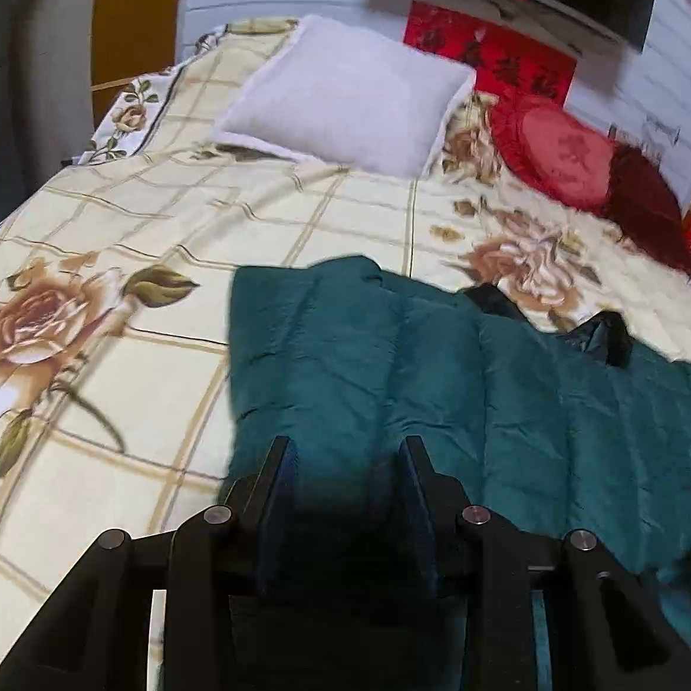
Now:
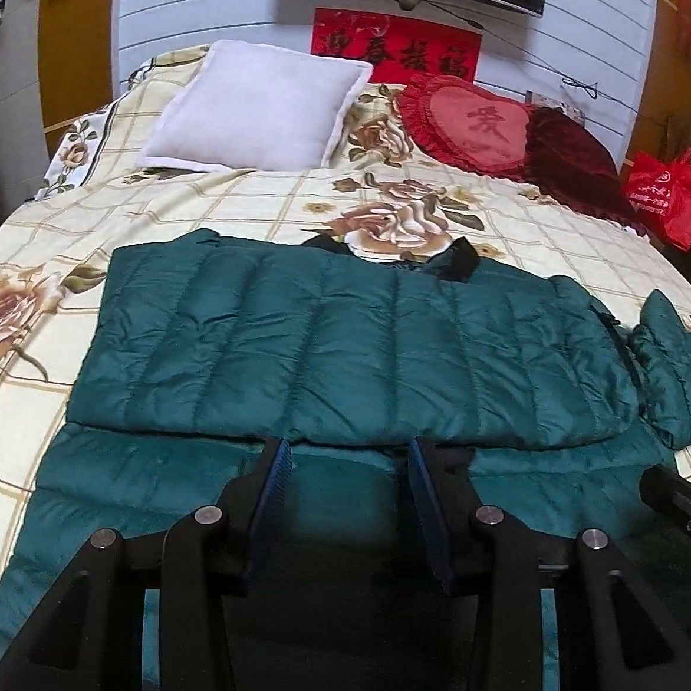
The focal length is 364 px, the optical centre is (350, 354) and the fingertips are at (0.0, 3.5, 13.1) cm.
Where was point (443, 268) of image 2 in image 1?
[605, 348]
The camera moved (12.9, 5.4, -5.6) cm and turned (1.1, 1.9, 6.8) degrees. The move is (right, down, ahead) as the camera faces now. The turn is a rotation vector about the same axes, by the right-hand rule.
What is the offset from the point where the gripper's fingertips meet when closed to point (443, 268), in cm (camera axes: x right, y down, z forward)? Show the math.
In image 1: (605, 348)
Lens distortion: too large to triangulate
Depth by eye ≈ 32.0 cm
Right of the camera ≈ 8.5 cm
Down from the camera ≈ -7.9 cm
From the fingertips = (right, down, depth) - fingertips = (8.5, -7.9, 32.0) - (0.0, 3.5, 13.1) = (8.5, -11.4, 18.9) cm
Between the fingers? no
